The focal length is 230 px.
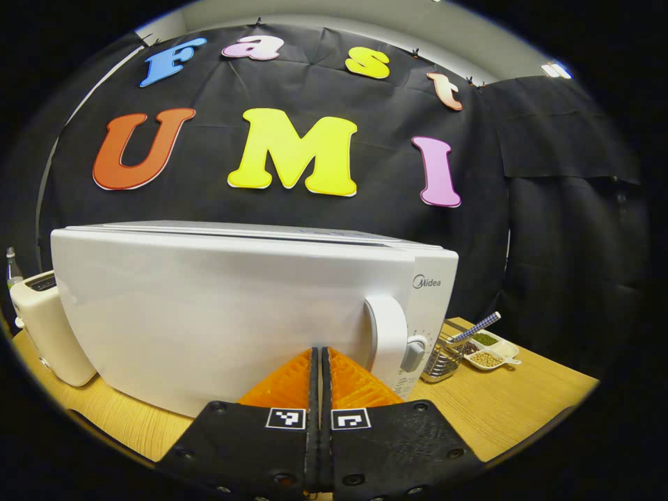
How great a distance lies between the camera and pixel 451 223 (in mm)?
624

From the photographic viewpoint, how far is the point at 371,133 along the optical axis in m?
0.556

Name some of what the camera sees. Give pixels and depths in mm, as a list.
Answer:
- microwave oven (245, 313): 126 mm

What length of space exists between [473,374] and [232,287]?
422 mm

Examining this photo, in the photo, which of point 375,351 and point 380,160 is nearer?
point 375,351

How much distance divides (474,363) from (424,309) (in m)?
0.281

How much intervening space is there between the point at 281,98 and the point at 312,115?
0.372 feet

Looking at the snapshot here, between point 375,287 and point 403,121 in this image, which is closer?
point 375,287

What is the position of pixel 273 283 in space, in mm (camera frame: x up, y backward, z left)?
(-22, -128, 36)

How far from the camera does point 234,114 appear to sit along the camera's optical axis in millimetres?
449

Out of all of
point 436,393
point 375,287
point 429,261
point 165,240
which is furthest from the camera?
point 436,393

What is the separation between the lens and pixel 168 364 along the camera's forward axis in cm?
11.5

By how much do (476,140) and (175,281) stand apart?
1.003 m

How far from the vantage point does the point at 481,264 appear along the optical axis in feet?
2.158

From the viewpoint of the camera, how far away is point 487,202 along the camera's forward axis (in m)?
0.655

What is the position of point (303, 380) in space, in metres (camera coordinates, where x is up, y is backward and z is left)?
(-0.079, -0.100, 0.016)

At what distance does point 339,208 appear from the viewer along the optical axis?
539 millimetres

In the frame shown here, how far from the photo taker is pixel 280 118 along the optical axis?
1.607ft
